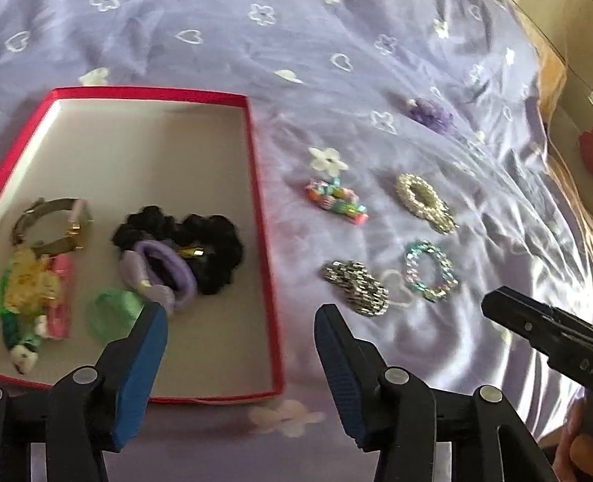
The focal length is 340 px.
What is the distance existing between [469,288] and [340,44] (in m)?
0.441

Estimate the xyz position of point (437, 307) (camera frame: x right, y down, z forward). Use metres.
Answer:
(0.125, 0.058, 0.275)

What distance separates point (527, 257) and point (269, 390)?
1.199 ft

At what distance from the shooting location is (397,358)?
22.8 centimetres

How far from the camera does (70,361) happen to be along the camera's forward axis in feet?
0.509

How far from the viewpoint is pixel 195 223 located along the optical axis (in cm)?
22.2

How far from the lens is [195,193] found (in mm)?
263

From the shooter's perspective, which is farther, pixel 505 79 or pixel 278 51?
pixel 505 79

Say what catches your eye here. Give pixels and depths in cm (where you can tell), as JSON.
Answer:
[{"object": "silver chain bracelet", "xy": [358, 286]}, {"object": "black scrunchie", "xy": [201, 242], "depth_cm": 22.2}, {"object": "pastel bead bracelet", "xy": [429, 270]}, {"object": "watch", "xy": [54, 225], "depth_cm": 20.4}, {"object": "red-rimmed box", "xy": [265, 259], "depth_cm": 21.6}, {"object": "purple puff", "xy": [431, 114], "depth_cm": 48.0}]

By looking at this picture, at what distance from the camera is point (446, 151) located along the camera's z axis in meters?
0.463

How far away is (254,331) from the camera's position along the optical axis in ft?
0.672

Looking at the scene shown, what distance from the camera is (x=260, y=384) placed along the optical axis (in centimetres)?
18.5

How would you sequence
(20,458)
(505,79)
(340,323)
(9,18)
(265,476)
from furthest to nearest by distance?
1. (505,79)
2. (9,18)
3. (265,476)
4. (340,323)
5. (20,458)

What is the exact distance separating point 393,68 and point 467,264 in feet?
1.336

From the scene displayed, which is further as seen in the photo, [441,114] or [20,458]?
[441,114]

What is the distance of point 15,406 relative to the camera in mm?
54

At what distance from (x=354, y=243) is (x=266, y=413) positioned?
6.39 inches

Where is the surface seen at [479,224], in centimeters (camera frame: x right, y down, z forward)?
(23.8, -1.8, 39.1)
